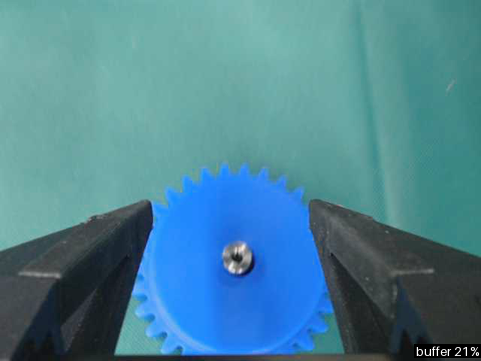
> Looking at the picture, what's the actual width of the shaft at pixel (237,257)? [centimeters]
1.2
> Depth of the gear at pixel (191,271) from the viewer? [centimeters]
19.2
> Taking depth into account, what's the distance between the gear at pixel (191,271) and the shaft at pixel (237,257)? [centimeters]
1.9
